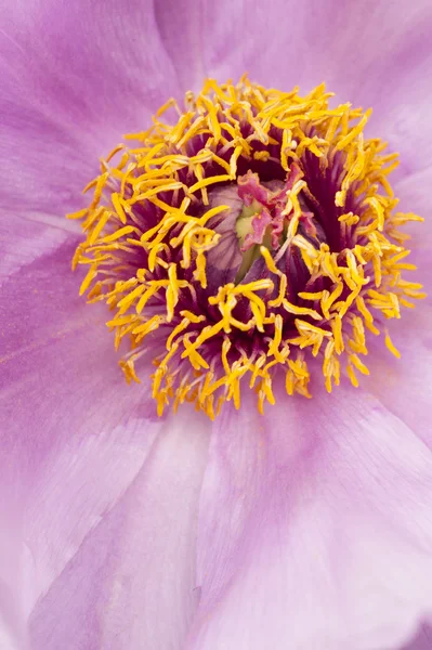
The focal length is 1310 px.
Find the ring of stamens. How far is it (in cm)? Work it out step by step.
Location: (183, 236)
Edges: (108, 321), (394, 165)
Size in pixels = √((394 - 108)² + (321 - 165)²) = 326 px
Actual size ≈ 4.7 cm
Distance from the camera = focal length · actual size / size in pixels = 1310 · 4.7 / 326 = 18.9 cm
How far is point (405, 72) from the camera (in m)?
0.199
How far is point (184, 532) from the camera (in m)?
0.184
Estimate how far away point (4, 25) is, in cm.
18.4
